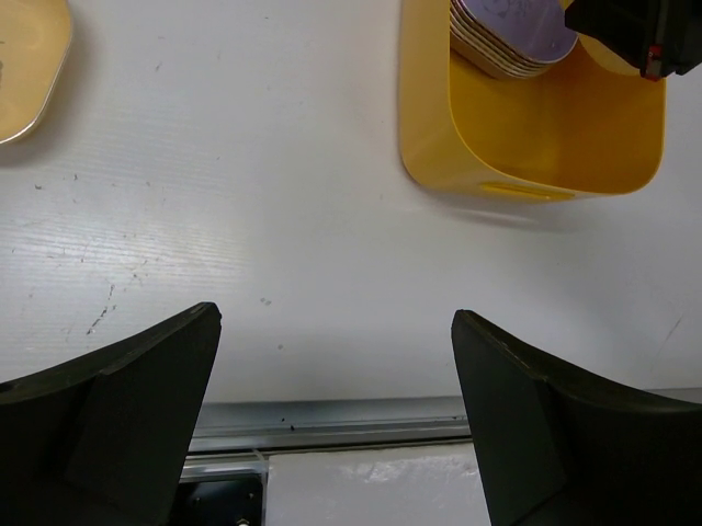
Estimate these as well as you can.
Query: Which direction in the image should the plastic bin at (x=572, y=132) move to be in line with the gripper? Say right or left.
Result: left
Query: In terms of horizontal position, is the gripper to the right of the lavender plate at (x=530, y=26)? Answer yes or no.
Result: no
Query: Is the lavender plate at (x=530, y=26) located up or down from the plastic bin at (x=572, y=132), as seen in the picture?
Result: up
